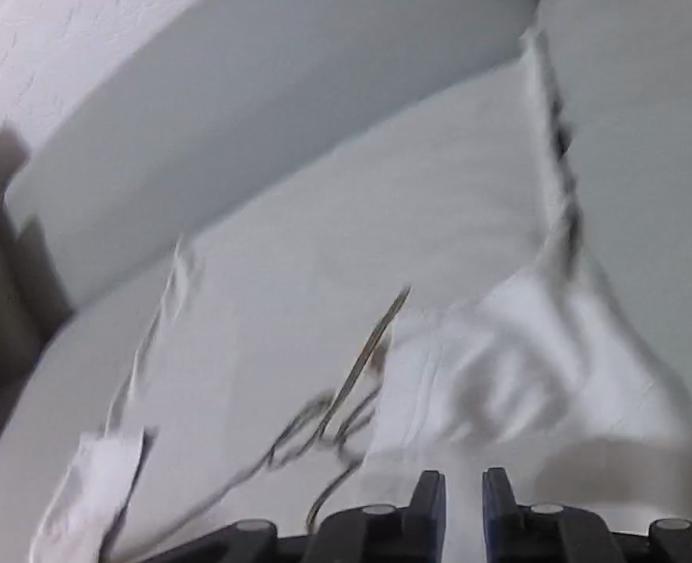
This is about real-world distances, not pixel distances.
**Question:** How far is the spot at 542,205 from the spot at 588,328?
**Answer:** 12.5 cm.

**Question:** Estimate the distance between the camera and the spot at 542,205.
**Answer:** 31.1 cm.

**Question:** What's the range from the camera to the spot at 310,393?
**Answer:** 30.2 cm.

